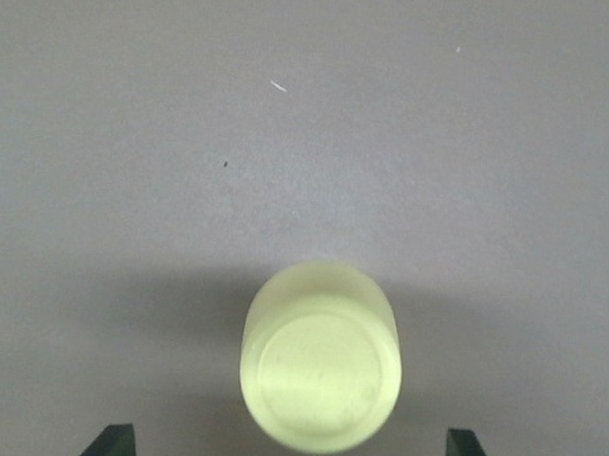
> Quick check: how far is the point at x=390, y=76 from the point at x=40, y=180, in cm?
18.5 cm
> How far off is the point at x=85, y=432 from whoever took this picture, in cm?
26.6 cm
> How far does the camera sit from the point at x=390, y=76, in cm?
27.0 cm
> How far is the point at x=40, y=180 from me, looking through this camera, in cm?
27.2 cm
> Tell me the distance from the camera to the point at x=221, y=2. Use cm.
27.4 cm
